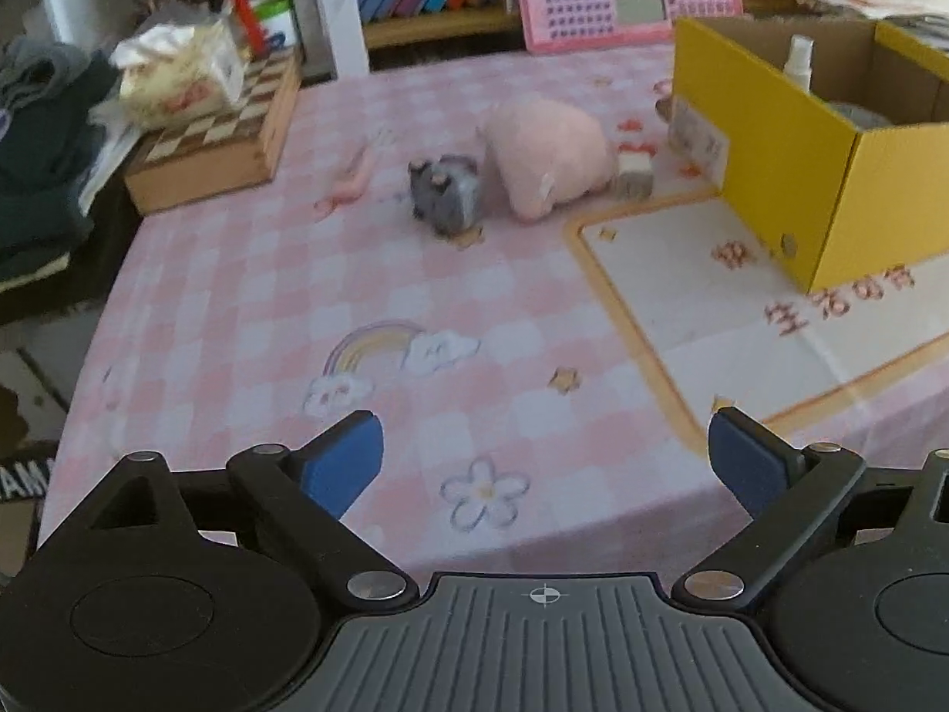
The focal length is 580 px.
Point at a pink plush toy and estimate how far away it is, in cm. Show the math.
Pixel: (552, 154)
Opposite edges: (499, 172), (599, 123)
Span in the image = √((599 - 499)² + (172 - 123)²) = 111 px
True span ≈ 7.7 cm
Distance = focal length · true span / span in the image = 580 · 7.7 / 111 = 40.2 cm
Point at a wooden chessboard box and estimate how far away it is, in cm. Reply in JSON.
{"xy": [230, 150], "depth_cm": 44.1}
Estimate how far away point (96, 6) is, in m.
0.613
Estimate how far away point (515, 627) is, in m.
0.054
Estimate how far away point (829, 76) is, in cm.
48.9
